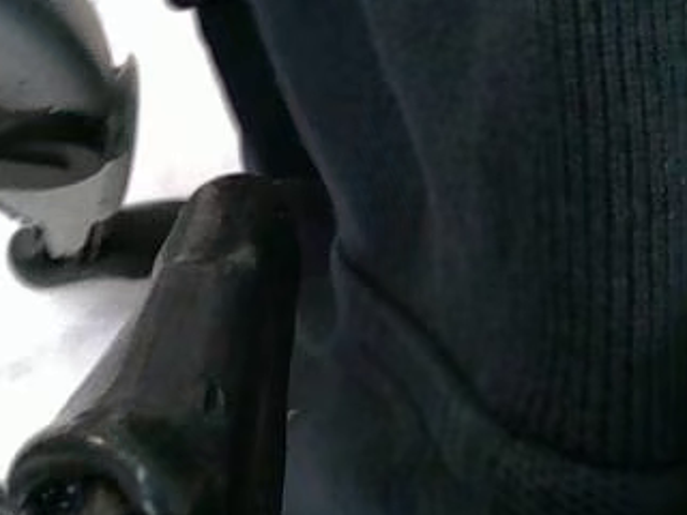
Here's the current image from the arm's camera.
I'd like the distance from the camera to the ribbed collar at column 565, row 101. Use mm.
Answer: Somewhere near 60 mm.
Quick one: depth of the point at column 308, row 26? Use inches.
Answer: 4.0 in from the camera.
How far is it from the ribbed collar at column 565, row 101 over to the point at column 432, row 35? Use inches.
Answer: Just about 0.6 in.
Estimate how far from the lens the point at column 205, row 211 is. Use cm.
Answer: Maybe 9.4 cm.
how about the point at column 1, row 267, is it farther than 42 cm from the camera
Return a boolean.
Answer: True
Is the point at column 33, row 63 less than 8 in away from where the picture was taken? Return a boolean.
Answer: False
